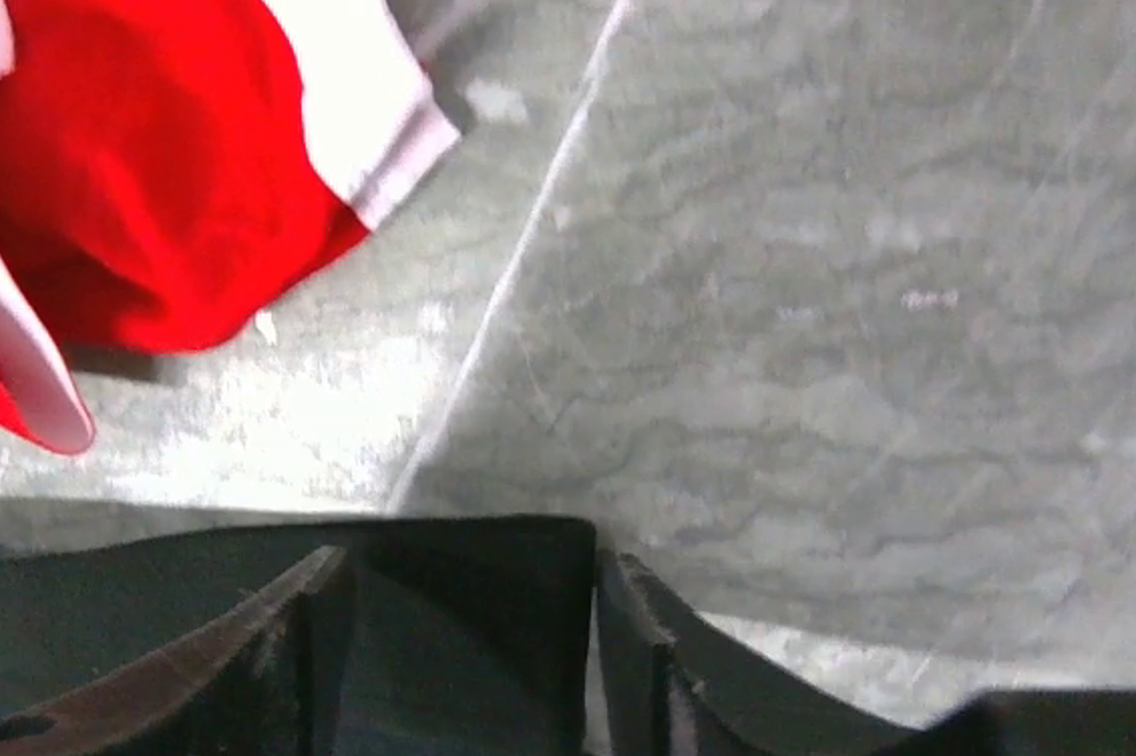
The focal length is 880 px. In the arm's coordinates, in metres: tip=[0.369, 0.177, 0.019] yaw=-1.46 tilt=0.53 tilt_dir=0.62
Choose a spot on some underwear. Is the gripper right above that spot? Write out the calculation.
Underwear: at (17, 169)
Going straight down, the gripper lands at: (485, 558)
Gap right in the picture ~ -0.062 m
Gap up in the picture ~ 0.065 m
Picture right, in the arm's axes = (cos(yaw), sin(yaw)) = (cos(-1.46), sin(-1.46)) = (0.111, -0.994)
Picture up, in the arm's axes = (-sin(yaw), cos(yaw)) = (0.994, 0.111)
Move = gap right * picture right + gap up * picture up = -0.062 * (0.111, -0.994) + 0.065 * (0.994, 0.111) = (0.058, 0.069) m
New position = tip + move = (0.369, 0.177) + (0.058, 0.069) = (0.427, 0.246) m
Length of the move = sqrt(0.058**2 + 0.069**2) = 0.090 m
Lined up (within 0.02 m)? 0.090 >= 0.02, so no
